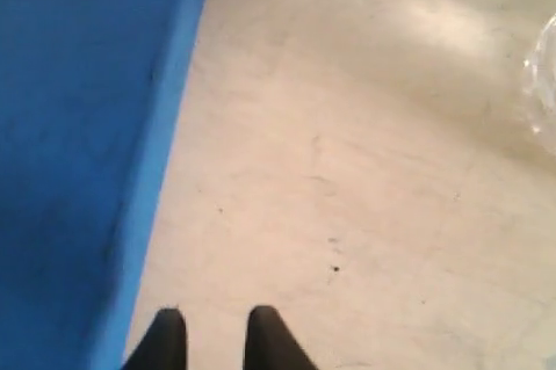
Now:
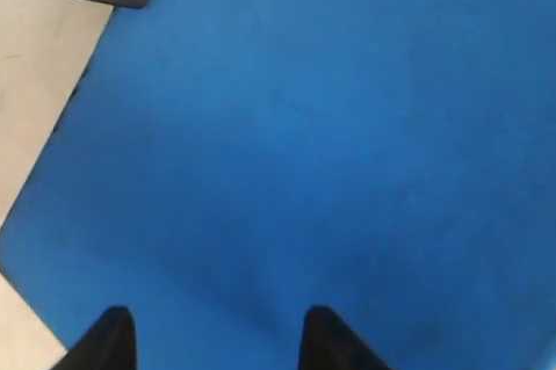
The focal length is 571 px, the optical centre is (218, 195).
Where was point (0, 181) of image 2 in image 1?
out of view
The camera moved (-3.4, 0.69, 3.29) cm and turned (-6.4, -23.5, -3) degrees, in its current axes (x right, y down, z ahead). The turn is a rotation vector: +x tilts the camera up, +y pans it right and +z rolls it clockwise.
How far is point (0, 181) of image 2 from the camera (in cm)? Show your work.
In image 1: out of view, so can't triangulate
Depth by eye ≈ 23.8 cm
